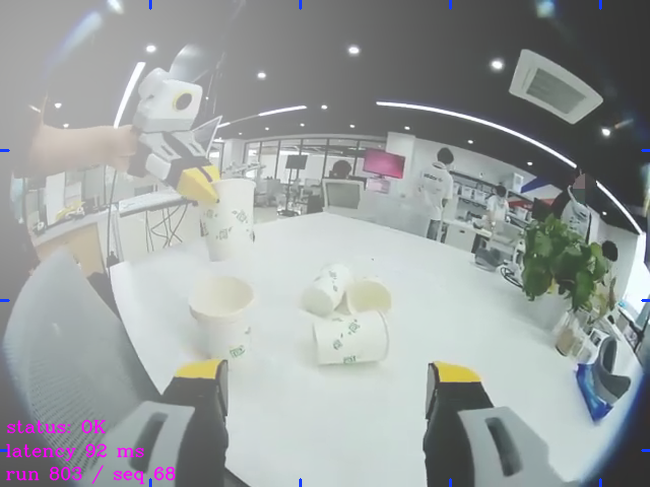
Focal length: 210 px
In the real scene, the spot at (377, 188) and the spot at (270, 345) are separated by 2.99m, point to point.
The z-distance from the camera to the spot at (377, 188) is 2.90m.
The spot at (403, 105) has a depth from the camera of 2.72m.
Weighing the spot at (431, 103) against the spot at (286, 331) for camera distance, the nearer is the spot at (286, 331).
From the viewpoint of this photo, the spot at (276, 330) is 0.30m away.
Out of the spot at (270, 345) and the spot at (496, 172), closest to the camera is the spot at (270, 345).
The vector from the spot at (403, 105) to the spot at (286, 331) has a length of 3.91m.
